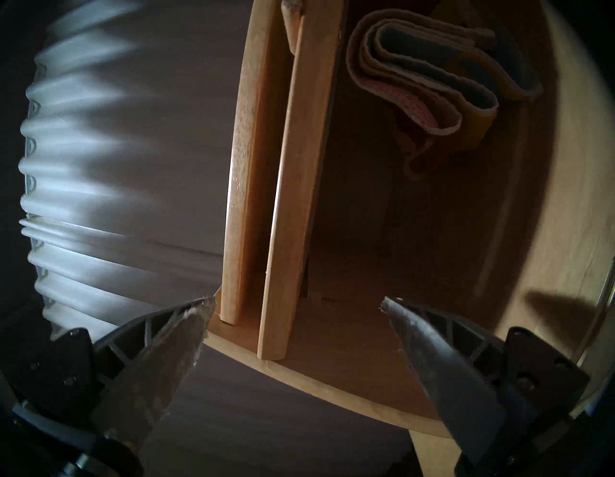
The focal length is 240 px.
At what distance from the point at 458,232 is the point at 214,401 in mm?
1711

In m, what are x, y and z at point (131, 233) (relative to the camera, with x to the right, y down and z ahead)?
(-0.872, -0.018, 1.089)

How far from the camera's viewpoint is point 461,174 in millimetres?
229

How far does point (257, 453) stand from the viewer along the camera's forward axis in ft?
4.950

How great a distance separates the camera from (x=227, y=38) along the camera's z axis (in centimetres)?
82.2

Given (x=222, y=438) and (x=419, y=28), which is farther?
(x=222, y=438)

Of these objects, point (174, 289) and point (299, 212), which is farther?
point (174, 289)

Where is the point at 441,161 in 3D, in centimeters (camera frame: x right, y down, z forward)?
(15.1, -8.3, 24.1)

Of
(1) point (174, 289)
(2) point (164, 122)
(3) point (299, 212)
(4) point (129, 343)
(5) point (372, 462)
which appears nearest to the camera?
(4) point (129, 343)

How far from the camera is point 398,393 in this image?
0.435ft

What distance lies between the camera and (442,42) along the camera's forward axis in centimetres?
15.9

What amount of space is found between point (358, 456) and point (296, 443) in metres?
0.457

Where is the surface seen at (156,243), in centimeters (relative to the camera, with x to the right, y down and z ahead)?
(-72.3, 3.0, 108.5)

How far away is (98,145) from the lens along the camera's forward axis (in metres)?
0.990

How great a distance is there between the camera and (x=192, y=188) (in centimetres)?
100.7

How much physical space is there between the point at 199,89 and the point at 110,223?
0.811 m

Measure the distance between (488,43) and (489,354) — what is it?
9.36 inches

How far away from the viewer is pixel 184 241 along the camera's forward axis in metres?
1.067

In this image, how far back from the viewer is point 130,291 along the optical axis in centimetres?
117.7

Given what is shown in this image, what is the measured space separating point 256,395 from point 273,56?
158.3cm

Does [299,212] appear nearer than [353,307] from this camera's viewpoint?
Yes

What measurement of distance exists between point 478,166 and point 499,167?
28 millimetres

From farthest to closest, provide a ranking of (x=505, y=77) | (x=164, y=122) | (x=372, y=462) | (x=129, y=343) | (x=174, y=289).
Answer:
(x=372, y=462), (x=174, y=289), (x=164, y=122), (x=505, y=77), (x=129, y=343)
